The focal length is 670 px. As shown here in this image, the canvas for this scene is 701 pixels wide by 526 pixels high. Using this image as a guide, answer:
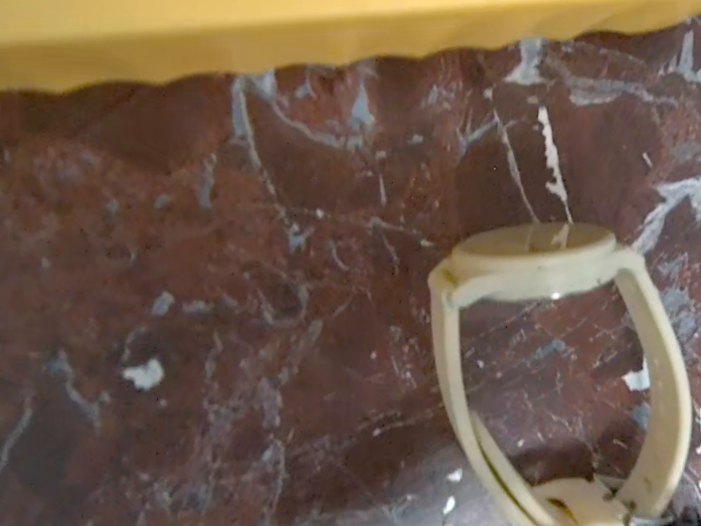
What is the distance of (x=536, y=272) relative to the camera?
0.11 meters

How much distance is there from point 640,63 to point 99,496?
14.1 cm

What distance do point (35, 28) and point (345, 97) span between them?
0.244 feet

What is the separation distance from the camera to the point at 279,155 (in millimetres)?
142

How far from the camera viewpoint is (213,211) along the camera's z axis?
0.462ft

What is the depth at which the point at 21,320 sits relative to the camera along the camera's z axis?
5.45 inches

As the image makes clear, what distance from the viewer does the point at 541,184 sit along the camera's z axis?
0.14m

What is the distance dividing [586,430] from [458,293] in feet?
0.18

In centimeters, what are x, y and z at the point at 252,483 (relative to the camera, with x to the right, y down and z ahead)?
(-1.8, 4.1, 14.0)

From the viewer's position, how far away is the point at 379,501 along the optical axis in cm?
14.2

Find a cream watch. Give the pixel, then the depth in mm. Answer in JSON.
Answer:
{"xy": [556, 398], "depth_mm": 145}

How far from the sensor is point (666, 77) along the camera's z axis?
14.8 cm

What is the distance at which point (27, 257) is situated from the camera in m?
0.14

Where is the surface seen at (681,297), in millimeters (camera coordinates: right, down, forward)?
(79, 8, 147)
